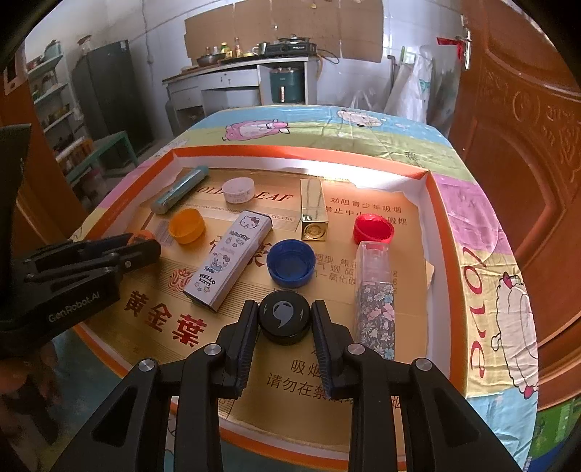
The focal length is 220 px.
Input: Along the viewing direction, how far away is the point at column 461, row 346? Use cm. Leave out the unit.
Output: 8.1
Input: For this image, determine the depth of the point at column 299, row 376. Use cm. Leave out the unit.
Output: 10.7
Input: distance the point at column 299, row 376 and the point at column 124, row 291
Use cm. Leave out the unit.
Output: 14.9
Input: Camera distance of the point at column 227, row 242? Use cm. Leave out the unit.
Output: 15.1
